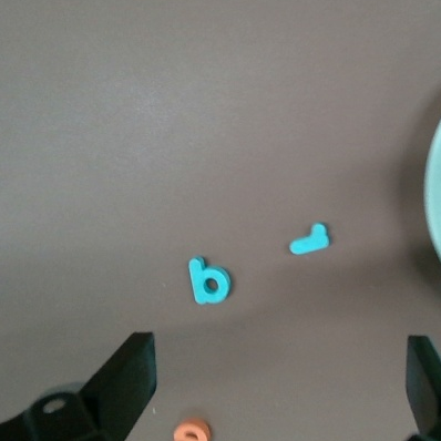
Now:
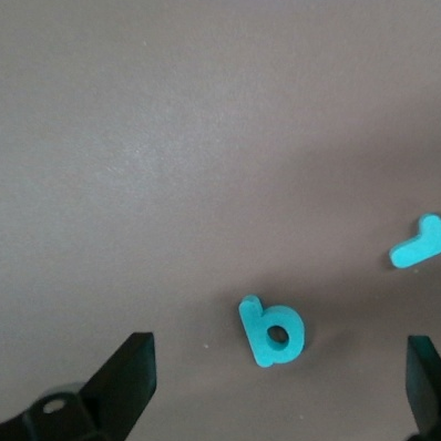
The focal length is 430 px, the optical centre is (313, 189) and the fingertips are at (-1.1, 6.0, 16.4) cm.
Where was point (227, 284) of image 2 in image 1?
[184, 246]
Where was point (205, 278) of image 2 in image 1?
[170, 241]
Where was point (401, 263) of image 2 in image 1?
[296, 251]
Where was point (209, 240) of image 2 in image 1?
[176, 217]
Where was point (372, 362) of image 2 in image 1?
[270, 312]
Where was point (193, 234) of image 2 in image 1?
[166, 211]
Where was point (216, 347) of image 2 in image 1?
[170, 287]
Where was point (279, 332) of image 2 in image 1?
[212, 283]
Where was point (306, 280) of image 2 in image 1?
[235, 252]
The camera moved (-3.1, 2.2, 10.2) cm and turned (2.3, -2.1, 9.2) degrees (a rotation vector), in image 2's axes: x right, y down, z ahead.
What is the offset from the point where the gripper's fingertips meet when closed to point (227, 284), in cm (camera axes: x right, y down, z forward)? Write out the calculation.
Match in image 1: (184, 246)
Lens distortion: small
With the camera's turn undone = (184, 246) rotated by (-2.3, 2.1, -9.2) degrees = (212, 282)
Parallax in x = 212 - 227 = -15 px
Pixels from centre = 212 - 313 = -101 px
Depth = (focal length * move right - pixels from centre * move ahead) / parallax = (430 * (-3.1) - (-101) * 10.2) / (-15) = (-1333 - (-1030.2)) / (-15) = -302.8 / (-15) = 20.2 cm
Right of the camera = (x - centre x) * depth / focal length = (227 - 313) * 20.2 / 430 = -4.0 cm
Down from the camera = (y - centre y) * depth / focal length = (284 - 189) * 20.2 / 430 = 4.5 cm
Offset = (right, down, depth) - fingertips = (-4.0, 4.5, 20.2) - (-1.1, 6.0, 16.4) = (-2.9, -1.5, 3.8) cm
Would the fingertips close on that exact spot? no
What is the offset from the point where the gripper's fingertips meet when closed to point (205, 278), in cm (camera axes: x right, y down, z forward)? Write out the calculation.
Match in image 1: (170, 241)
Lens distortion: small
With the camera's turn undone = (170, 241) rotated by (-2.3, 2.1, -9.2) degrees = (198, 279)
Parallax in x = 198 - 205 = -7 px, too small to triangulate
Depth by eye ≈ 19.5 cm
Right of the camera = (x - centre x) * depth / focal length = (205 - 313) * 19.5 / 430 = -4.9 cm
Down from the camera = (y - centre y) * depth / focal length = (278 - 189) * 19.5 / 430 = 4.0 cm
Offset = (right, down, depth) - fingertips = (-4.9, 4.0, 19.5) - (-1.1, 6.0, 16.4) = (-3.8, -2.0, 3.1) cm
Would the fingertips close on that exact spot? no
